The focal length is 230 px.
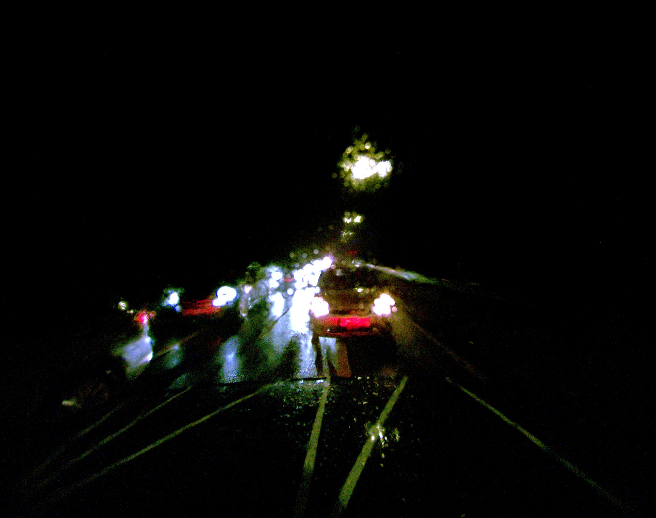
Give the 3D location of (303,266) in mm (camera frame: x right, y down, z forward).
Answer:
(-1726, 311, 15233)

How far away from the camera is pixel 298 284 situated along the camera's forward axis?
44.7ft

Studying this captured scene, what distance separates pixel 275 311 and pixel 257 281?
122 cm

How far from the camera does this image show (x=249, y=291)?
6824mm

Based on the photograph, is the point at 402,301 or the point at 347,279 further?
the point at 402,301

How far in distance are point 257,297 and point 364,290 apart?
369 cm

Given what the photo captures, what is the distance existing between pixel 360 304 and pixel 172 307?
15.4ft

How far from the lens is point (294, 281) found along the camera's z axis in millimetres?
13583

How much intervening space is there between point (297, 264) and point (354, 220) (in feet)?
131

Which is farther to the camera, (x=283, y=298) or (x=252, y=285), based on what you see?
(x=283, y=298)

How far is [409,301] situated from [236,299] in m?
5.76

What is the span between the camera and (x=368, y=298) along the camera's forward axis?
4.53m

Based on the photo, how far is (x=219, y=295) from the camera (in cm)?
586

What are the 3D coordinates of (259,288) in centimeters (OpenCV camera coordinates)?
(-236, 92, 777)

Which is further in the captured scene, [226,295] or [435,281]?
[435,281]

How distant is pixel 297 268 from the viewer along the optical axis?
1377cm

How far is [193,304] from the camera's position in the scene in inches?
220

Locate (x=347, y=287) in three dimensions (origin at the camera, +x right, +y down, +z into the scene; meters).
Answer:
(0.48, 0.68, 6.12)

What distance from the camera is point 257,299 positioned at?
25.2ft

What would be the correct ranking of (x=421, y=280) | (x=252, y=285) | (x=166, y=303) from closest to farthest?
(x=166, y=303) < (x=252, y=285) < (x=421, y=280)

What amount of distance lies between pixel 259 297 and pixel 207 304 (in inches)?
89.6

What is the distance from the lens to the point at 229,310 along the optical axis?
579 cm

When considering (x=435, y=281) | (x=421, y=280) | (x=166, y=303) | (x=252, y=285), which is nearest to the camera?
(x=166, y=303)
